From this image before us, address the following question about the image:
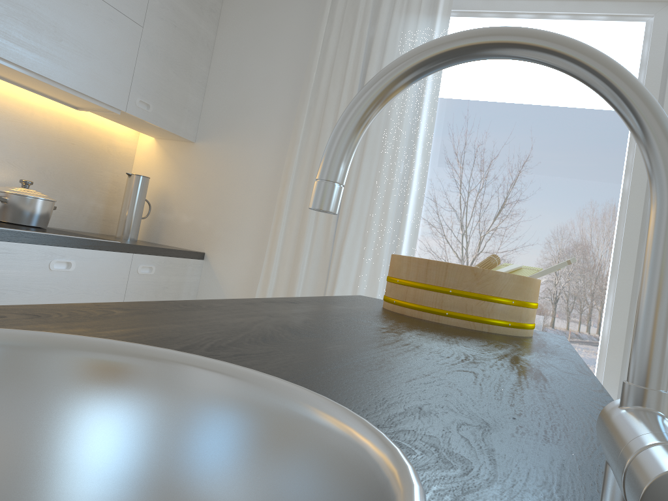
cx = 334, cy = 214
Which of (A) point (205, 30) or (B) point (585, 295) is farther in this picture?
(A) point (205, 30)

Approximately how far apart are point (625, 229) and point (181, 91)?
2299 mm

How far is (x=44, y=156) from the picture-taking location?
9.18ft

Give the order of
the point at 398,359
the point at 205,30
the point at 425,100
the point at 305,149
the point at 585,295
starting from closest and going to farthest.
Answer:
the point at 398,359, the point at 585,295, the point at 425,100, the point at 305,149, the point at 205,30

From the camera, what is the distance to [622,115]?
224 millimetres

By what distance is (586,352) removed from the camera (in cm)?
259

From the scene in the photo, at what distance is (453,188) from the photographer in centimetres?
288

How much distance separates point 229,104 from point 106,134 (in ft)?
2.26

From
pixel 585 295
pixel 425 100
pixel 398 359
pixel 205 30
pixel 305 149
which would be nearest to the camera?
pixel 398 359

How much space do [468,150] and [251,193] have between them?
1161 mm

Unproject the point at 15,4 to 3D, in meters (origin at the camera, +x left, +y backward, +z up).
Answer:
(1.16, -2.10, 0.76)

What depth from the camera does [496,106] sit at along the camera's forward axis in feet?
9.37

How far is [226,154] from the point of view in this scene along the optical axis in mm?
3209

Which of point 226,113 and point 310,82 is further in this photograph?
point 226,113

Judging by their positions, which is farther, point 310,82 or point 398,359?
point 310,82

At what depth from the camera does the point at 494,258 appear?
5.34 feet

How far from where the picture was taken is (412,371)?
24.3 inches

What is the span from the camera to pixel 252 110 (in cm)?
319

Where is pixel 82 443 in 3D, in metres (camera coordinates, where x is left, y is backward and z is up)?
(0.20, -0.46, -0.18)

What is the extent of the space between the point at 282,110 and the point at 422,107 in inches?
30.8

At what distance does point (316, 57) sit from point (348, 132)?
2.87m

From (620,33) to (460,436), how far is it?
9.26 feet

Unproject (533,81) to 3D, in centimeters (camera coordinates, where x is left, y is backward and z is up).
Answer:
(-97, -282, 65)
